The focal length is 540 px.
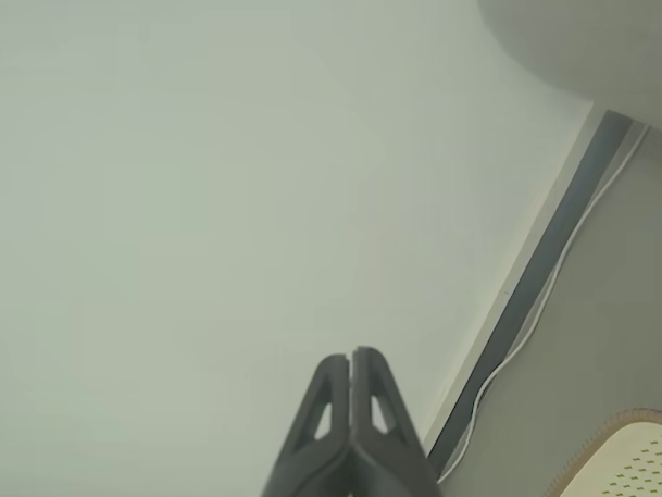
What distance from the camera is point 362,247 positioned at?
80.0 centimetres

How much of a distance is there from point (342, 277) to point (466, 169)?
23.8 cm

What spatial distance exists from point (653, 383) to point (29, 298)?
0.82m

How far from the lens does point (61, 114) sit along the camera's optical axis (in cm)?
66.5

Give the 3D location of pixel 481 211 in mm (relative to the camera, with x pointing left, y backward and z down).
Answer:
(-222, -805, -55)

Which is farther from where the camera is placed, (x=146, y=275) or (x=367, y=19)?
(x=146, y=275)

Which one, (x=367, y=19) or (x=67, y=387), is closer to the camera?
(x=367, y=19)

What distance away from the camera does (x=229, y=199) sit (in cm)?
73.9

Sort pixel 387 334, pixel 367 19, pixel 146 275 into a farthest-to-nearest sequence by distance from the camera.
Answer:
pixel 387 334, pixel 146 275, pixel 367 19

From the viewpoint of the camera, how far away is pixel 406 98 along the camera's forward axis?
2.362 ft

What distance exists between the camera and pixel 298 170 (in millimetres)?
736

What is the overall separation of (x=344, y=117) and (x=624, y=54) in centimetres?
45.2

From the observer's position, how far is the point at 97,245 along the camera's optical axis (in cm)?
73.6

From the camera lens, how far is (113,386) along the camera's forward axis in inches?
32.80

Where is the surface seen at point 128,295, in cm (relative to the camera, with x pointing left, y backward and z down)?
(29.0, -77.4, 6.7)

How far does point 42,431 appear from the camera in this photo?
2.776 ft

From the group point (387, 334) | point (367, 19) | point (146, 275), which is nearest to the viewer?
point (367, 19)

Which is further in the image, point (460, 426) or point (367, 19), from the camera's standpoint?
point (460, 426)

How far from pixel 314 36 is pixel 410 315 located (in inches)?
17.05

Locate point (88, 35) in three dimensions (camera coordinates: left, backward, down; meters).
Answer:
(0.271, -0.635, -0.236)

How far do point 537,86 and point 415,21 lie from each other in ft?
0.60

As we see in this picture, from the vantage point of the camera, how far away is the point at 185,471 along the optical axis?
93.1cm

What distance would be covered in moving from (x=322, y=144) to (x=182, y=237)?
0.23m
